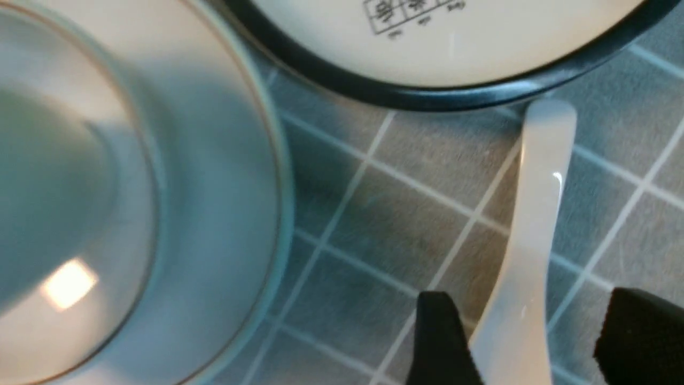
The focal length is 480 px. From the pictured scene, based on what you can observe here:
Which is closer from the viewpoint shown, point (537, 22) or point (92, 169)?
point (537, 22)

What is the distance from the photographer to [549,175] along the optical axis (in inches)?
6.93

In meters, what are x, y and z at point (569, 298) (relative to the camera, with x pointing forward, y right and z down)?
(0.191, 0.086, 0.038)

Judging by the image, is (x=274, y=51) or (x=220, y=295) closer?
(x=274, y=51)

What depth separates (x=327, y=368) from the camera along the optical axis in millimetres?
207

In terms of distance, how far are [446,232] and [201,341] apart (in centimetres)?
10.7

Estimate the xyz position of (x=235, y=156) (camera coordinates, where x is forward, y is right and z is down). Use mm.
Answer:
(181, -43, -17)

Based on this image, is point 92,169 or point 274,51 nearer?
point 274,51

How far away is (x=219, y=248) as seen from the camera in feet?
0.626

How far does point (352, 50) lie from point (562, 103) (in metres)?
0.078

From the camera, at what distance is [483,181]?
0.615 feet

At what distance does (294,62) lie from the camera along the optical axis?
16.8cm

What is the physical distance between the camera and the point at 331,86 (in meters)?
0.168

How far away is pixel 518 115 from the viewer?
18.2 cm

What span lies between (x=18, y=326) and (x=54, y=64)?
4.33 inches

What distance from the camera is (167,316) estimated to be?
20.0 centimetres

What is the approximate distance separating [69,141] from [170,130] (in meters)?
0.042

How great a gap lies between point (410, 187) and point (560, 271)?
0.220 feet

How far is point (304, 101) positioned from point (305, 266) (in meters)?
0.067

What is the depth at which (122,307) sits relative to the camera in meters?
0.200

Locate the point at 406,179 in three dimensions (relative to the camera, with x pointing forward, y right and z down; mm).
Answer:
(190, 22, -9)
